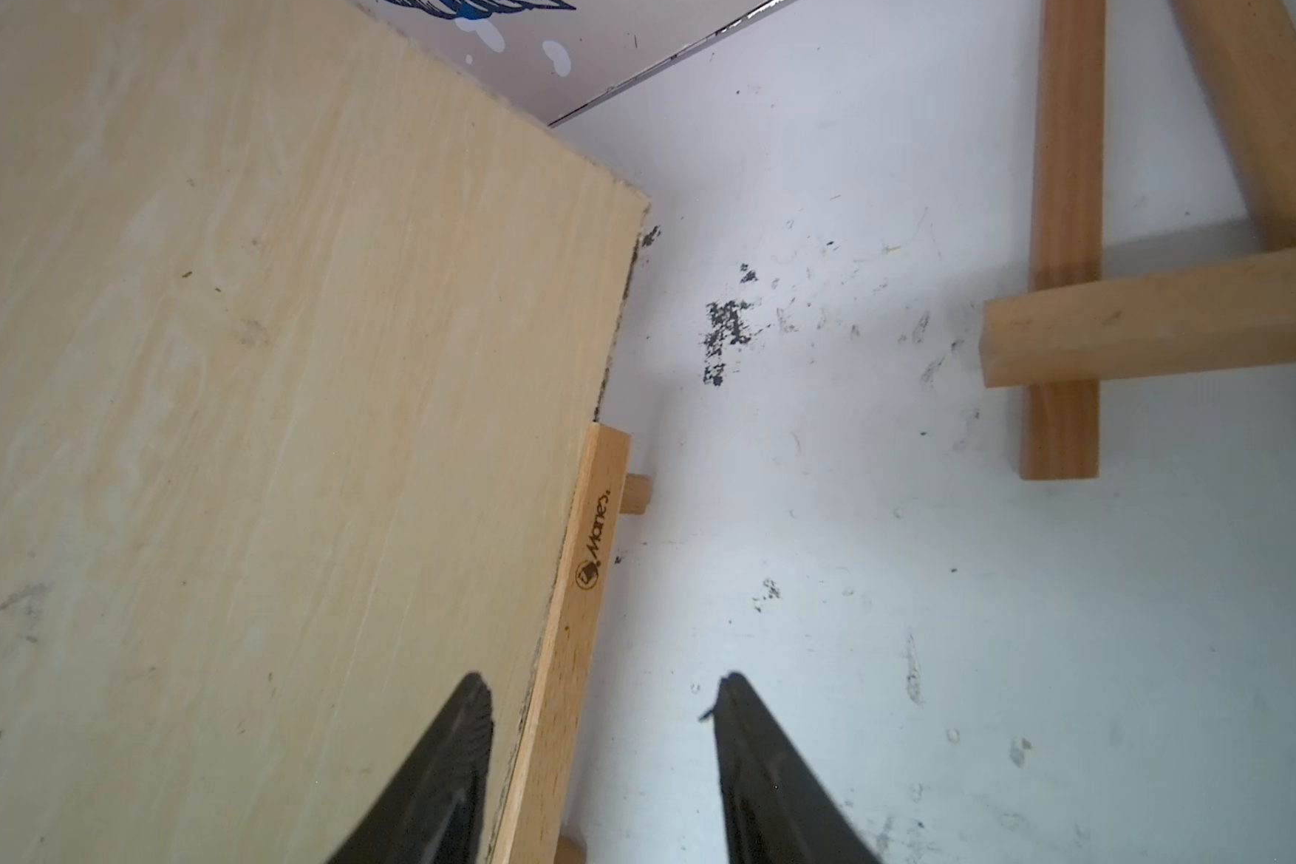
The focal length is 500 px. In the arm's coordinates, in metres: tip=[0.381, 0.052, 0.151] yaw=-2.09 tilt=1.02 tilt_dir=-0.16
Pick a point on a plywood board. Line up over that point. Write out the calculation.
Plywood board: at (262, 270)
Spot straight below the gripper: (772, 692)
Gap right in the picture ≈ -0.105 m
Gap up in the picture ≈ 0.113 m
Picture right, in the arm's axes = (cos(yaw), sin(yaw)) = (cos(-2.09), sin(-2.09)) = (-0.496, -0.868)
Picture up, in the arm's axes = (-sin(yaw), cos(yaw)) = (0.868, -0.496)
Move = gap right · picture right + gap up · picture up = -0.105 · (-0.496, -0.868) + 0.113 · (0.868, -0.496) = (0.150, 0.035) m
Goal = tip + move = (0.381, 0.052) + (0.150, 0.035) = (0.531, 0.087) m
Length of the move = √(0.150² + 0.035²) = 0.154 m
Lined up before the move (within 0.02 m)? 0.154 ≥ 0.02, so no
